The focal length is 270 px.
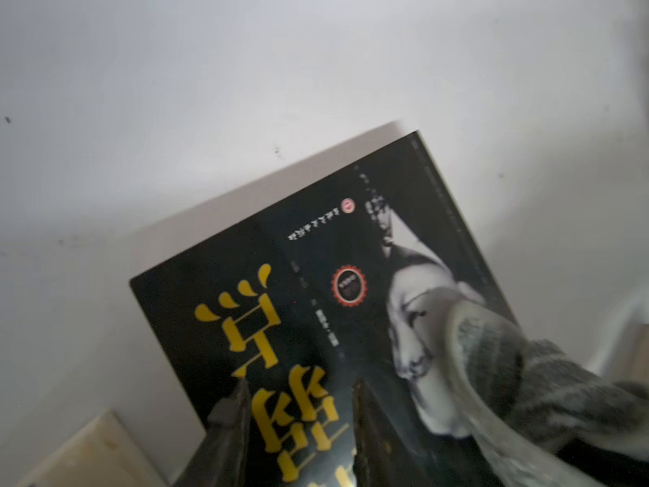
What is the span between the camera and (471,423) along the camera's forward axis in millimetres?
123

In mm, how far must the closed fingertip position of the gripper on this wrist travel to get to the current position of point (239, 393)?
21

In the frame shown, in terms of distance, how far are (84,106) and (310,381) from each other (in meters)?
0.14

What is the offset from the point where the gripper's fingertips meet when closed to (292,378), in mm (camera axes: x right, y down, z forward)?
(-3, -1, 8)

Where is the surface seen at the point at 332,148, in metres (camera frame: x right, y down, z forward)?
(0.003, -0.046, 0.143)

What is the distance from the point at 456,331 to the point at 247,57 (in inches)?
6.32

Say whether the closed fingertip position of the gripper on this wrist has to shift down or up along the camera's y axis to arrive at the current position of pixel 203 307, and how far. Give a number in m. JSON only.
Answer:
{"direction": "up", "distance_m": 0.028}

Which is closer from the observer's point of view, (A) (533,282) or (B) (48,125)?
(B) (48,125)

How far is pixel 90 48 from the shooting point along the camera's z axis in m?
0.10

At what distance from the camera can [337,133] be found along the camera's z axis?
14.5 centimetres

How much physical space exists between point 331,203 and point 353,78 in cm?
7.8

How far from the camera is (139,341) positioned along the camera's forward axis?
9.8 cm

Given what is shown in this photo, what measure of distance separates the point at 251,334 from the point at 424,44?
0.19 meters

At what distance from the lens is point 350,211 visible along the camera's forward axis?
12.5 centimetres

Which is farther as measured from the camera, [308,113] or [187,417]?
[308,113]

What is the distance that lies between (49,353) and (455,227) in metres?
0.18

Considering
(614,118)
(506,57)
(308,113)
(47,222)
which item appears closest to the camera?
(47,222)

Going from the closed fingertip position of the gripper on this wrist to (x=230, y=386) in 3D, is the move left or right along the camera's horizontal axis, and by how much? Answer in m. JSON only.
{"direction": "left", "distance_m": 0.024}

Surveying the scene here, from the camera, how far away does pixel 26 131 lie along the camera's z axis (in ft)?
0.30

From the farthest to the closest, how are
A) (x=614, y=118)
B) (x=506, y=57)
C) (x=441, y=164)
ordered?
1. (x=614, y=118)
2. (x=506, y=57)
3. (x=441, y=164)

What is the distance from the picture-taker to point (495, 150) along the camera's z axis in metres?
0.18

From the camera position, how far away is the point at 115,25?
0.359ft

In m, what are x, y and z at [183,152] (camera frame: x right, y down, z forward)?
(-0.062, -0.037, 0.113)

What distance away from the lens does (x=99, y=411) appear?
90 millimetres

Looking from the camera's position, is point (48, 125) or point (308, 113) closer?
point (48, 125)

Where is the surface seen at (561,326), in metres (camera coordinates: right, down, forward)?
(0.145, 0.048, 0.185)

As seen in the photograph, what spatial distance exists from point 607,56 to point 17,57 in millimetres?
407
